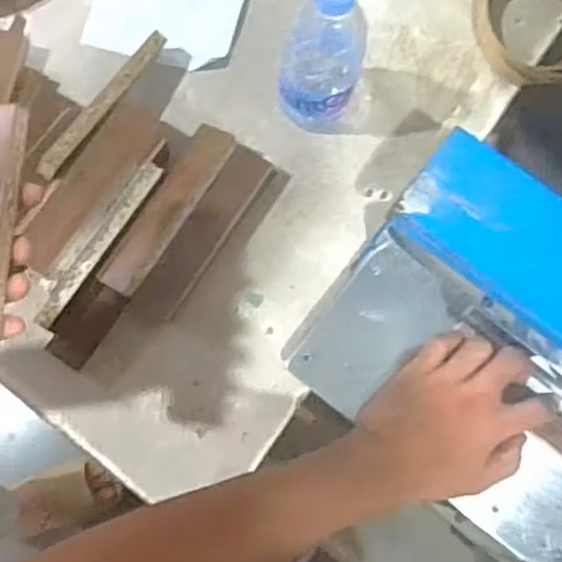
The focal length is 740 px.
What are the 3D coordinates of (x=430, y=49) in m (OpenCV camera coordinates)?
(0.152, -0.236, 0.736)

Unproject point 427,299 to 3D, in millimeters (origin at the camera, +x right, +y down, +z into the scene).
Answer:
(130, 15, 664)

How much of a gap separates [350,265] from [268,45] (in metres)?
0.245

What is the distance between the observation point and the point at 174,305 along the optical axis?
0.654 metres

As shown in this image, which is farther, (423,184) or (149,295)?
(149,295)

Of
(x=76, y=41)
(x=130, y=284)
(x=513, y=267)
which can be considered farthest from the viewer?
(x=76, y=41)

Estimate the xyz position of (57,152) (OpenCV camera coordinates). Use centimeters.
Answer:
(-19.5, -11.2, 62.8)

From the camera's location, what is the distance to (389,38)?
2.440 ft

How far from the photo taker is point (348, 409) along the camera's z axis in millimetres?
646

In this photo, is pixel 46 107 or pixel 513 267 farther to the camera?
pixel 46 107

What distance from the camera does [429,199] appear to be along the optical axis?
581mm

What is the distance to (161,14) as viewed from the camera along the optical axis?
73.6cm

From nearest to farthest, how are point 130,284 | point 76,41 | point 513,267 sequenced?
point 513,267, point 130,284, point 76,41

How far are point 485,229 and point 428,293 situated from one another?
10.8cm

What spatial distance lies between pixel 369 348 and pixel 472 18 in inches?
14.08

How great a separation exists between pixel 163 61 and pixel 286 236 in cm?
22.1

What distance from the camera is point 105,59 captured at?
2.374ft

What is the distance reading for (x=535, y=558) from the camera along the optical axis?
0.631 meters

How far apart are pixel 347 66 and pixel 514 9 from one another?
0.237m

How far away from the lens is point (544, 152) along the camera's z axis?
1.604m

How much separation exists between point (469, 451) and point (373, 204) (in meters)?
0.243

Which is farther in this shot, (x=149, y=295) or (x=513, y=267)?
(x=149, y=295)

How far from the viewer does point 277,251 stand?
0.690 metres
